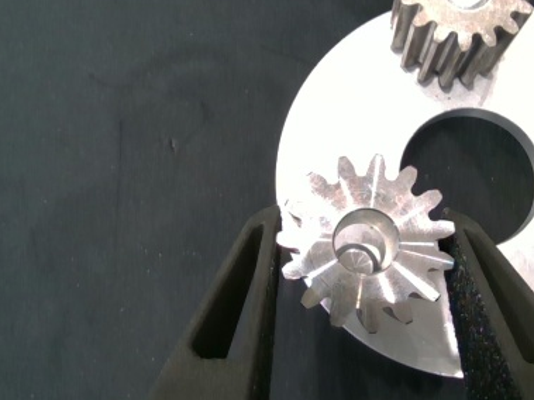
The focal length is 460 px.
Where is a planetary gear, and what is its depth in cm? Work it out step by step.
Pixel: (457, 21)
Edges: (393, 37), (513, 37)
Size in the image = 513 − 393 = 120 px
Physical size ≈ 4.0 cm
Distance from the camera = focal length × physical size / size in the image = 460 × 4.0 / 120 = 15.3 cm
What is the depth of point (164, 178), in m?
0.17
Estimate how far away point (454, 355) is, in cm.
15.6
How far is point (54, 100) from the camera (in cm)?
17.5
